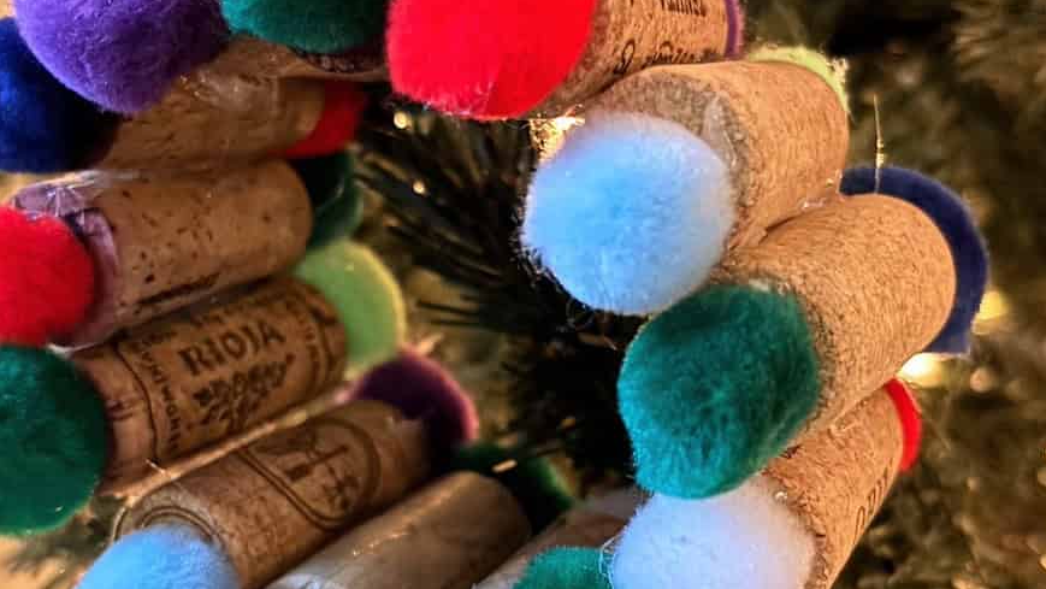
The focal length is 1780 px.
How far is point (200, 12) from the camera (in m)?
0.208
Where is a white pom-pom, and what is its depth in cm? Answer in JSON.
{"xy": [713, 569], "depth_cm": 19.8}
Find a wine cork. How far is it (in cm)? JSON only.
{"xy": [291, 488], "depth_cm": 25.3}
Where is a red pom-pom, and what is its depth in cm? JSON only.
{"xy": [490, 23], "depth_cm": 18.4}
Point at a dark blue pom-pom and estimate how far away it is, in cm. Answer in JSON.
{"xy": [949, 229], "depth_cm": 25.4}
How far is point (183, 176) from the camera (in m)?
0.253
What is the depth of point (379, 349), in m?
0.292
